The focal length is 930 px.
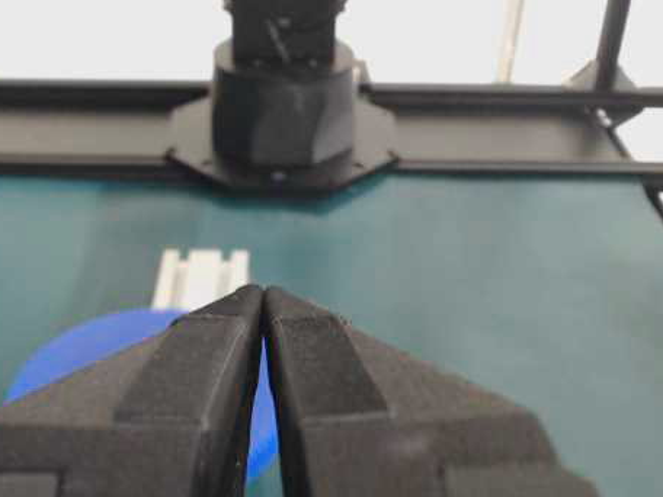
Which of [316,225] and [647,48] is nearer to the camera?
[316,225]

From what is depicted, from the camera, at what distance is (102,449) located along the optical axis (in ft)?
0.30

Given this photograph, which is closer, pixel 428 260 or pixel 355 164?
pixel 428 260

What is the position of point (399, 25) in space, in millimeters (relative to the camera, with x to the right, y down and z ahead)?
(97, -321, 1341)

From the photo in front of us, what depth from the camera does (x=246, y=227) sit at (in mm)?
776

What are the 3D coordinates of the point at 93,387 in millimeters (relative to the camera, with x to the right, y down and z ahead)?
(-28, 16, 106)

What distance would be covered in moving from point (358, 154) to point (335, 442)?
79.3 centimetres

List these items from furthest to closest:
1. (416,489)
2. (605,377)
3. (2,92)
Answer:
(2,92) → (605,377) → (416,489)

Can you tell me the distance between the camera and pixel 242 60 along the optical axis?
2.694 ft

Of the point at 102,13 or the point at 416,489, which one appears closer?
the point at 416,489

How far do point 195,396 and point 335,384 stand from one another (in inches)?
0.64

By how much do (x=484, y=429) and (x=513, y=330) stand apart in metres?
0.58

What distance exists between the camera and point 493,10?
52.70 inches

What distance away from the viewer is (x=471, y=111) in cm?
101.6

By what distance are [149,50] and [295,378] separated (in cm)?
125.8

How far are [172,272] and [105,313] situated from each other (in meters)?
0.07

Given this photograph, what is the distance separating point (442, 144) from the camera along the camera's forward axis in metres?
0.93

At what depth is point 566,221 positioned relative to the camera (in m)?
0.81

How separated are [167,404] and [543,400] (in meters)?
0.52

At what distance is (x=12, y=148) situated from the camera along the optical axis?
35.00 inches

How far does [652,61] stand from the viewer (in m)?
1.51

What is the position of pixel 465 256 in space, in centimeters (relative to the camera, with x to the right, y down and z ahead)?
(10.8, 0.6, 74.7)

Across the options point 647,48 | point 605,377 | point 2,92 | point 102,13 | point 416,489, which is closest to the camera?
point 416,489
